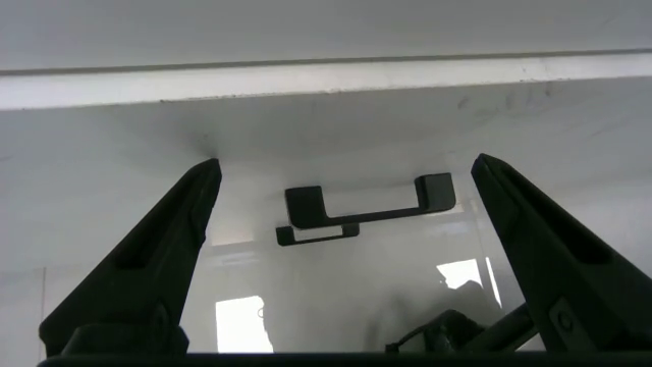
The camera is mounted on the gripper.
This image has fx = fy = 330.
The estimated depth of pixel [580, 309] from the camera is 0.078 meters.
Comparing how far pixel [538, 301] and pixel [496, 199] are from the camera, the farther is pixel [496, 199].
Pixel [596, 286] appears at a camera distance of 0.074 meters.
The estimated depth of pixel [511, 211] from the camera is 0.104 meters.
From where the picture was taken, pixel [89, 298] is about 0.071 meters away.
